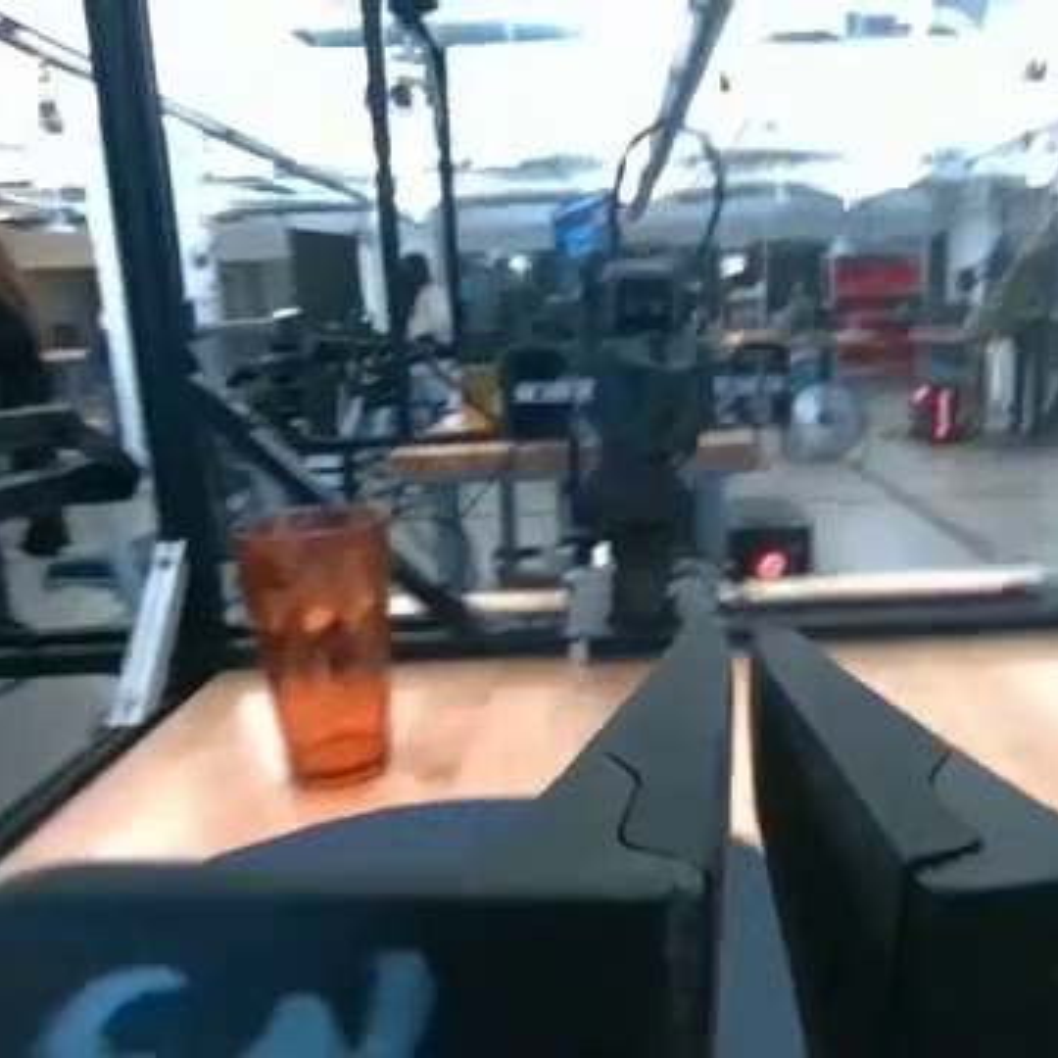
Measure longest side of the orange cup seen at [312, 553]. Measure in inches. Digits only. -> 6.6
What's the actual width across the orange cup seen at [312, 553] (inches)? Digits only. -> 3.0
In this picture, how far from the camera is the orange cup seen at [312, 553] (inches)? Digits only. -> 21.6
